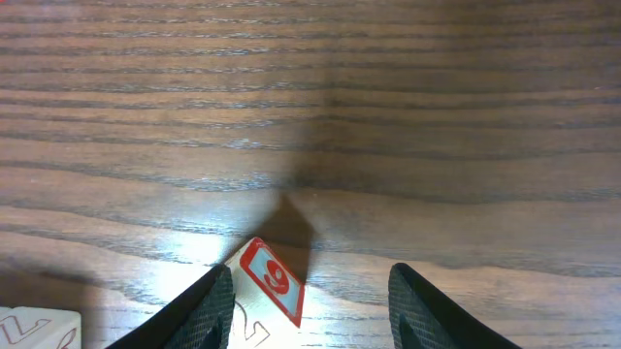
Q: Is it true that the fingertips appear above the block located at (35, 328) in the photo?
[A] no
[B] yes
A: B
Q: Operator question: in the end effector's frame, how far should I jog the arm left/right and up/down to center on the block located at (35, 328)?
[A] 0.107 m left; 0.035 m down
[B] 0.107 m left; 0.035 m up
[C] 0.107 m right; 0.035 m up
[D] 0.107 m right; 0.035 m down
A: A
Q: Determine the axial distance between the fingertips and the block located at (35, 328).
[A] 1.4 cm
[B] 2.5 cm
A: A
